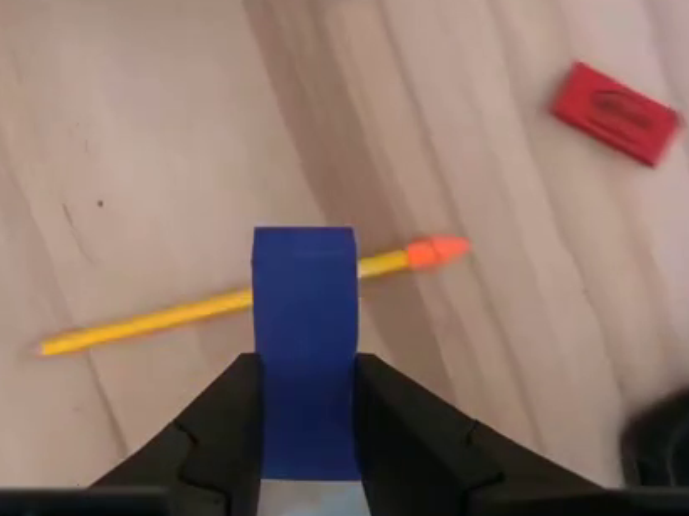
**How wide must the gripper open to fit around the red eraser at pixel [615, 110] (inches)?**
0.9 inches or so.

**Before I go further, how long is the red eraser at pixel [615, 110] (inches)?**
1.9 inches end to end.

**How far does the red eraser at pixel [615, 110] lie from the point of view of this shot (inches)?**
The camera is 8.1 inches from the red eraser at pixel [615, 110].

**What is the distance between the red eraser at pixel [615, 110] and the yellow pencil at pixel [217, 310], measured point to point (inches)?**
About 6.8 inches apart.

